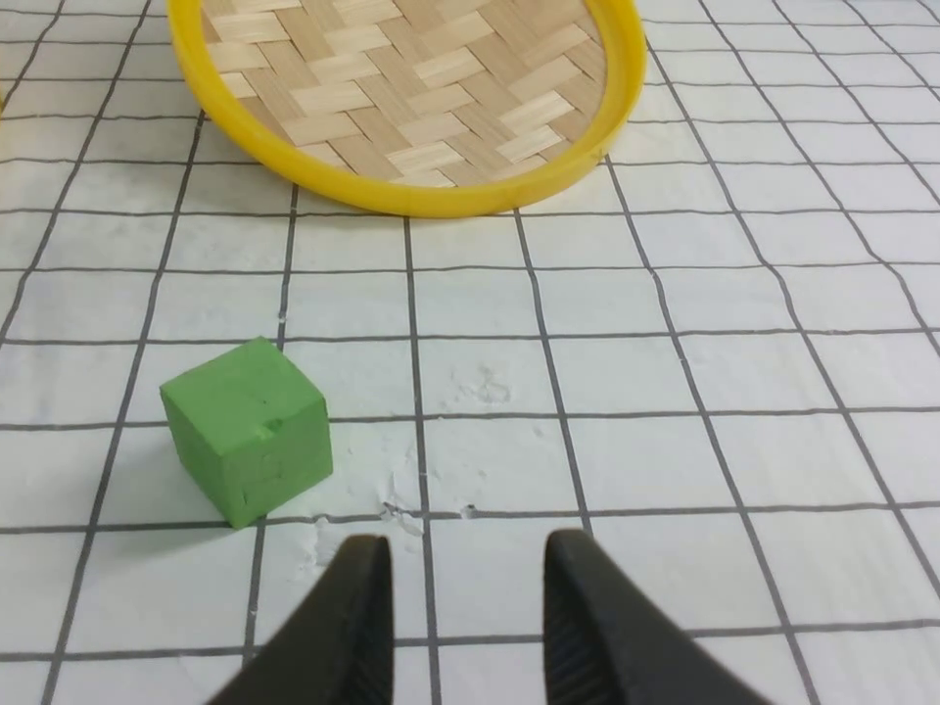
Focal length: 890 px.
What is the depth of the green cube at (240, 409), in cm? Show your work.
Real size ≈ 4.6 cm
Opposite edges: (211, 362), (293, 496)
Size in the image = √((293 - 211)² + (496 - 362)²) = 157 px
Depth = focal length × real size / size in the image = 890 × 4.6 / 157 = 26.1 cm
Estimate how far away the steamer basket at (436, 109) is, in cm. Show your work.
Real size ≈ 19.4 cm
Opposite edges: (204, 108), (632, 108)
Size in the image = 632 - 204 = 428 px
Depth = focal length × real size / size in the image = 890 × 19.4 / 428 = 40.3 cm
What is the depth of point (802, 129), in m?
0.443
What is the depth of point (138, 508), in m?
0.264
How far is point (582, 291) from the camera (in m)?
0.345
